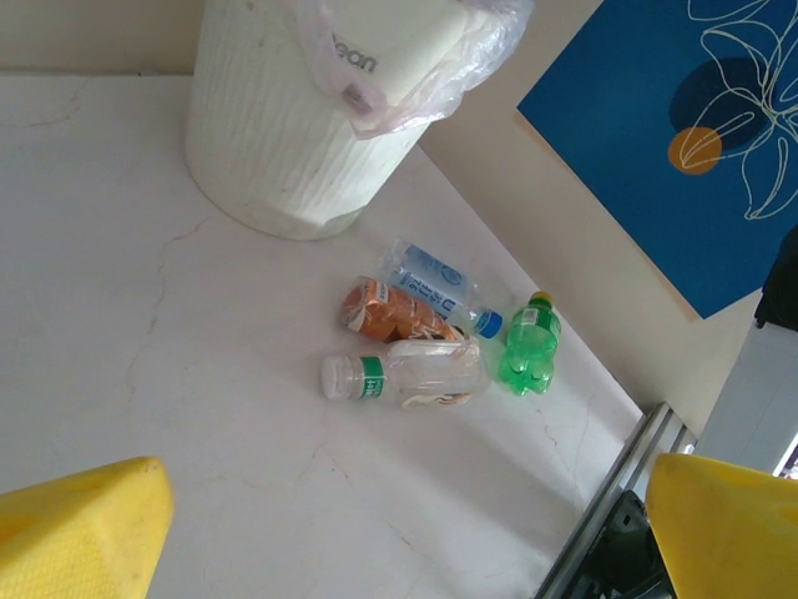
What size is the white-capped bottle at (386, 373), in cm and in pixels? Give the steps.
Actual size ≈ 16.5 cm
Edge pixels: (322, 375), (485, 372)
Size in pixels = √((485 - 322)² + (375 - 372)²) = 163 px
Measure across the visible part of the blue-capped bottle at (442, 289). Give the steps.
Actual size ≈ 16.2 cm
Edge pixels: (386, 254), (501, 326)
Size in pixels = √((501 - 386)² + (326 - 254)²) = 136 px
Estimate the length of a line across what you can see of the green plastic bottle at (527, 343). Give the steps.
Actual size ≈ 5.8 cm
Edge pixels: (508, 339), (557, 349)
Size in pixels = √((557 - 508)² + (349 - 339)²) = 50 px
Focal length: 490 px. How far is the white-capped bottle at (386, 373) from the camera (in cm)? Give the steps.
Distance from the camera = focal length · actual size / size in pixels = 490 · 16.5 / 163 = 49.6 cm
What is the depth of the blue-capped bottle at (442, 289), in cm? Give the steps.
Distance from the camera = focal length · actual size / size in pixels = 490 · 16.2 / 136 = 58.4 cm
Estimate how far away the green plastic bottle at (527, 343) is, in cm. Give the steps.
Distance from the camera = focal length · actual size / size in pixels = 490 · 5.8 / 50 = 56.8 cm
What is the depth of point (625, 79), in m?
0.66
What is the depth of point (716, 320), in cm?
66.9
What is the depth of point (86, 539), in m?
0.07
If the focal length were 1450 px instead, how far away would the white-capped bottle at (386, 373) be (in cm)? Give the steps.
Distance from the camera = focal length · actual size / size in pixels = 1450 · 16.5 / 163 = 146.8 cm
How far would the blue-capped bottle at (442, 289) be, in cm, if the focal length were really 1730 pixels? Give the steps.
Distance from the camera = focal length · actual size / size in pixels = 1730 · 16.2 / 136 = 206.1 cm
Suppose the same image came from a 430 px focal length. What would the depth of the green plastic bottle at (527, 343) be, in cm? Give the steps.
Distance from the camera = focal length · actual size / size in pixels = 430 · 5.8 / 50 = 49.9 cm
